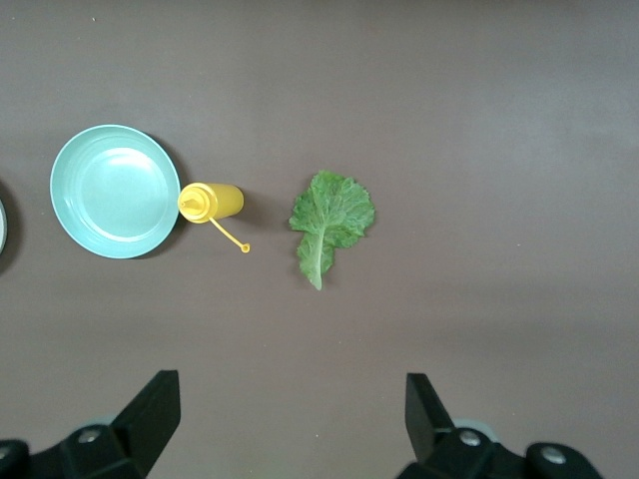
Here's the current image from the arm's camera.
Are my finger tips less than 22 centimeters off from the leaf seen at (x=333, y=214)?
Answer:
No
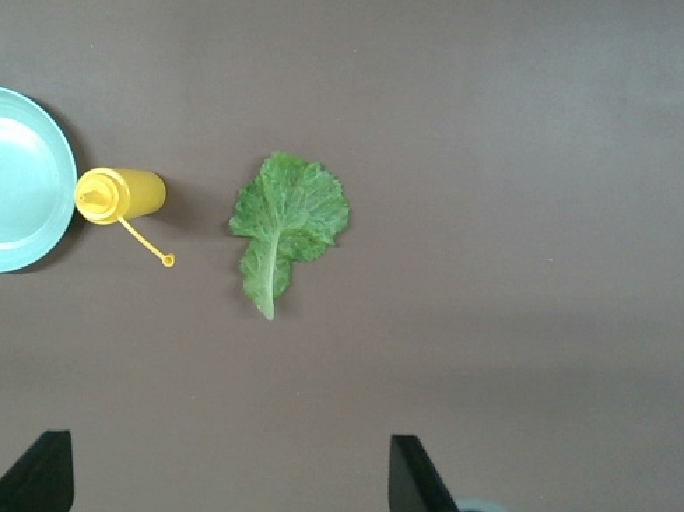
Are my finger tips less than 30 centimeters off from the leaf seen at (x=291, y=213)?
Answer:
No
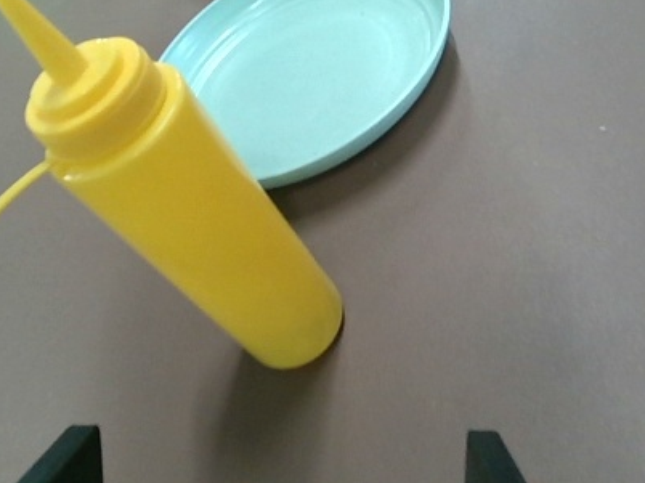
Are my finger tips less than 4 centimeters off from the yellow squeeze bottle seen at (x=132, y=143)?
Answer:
No
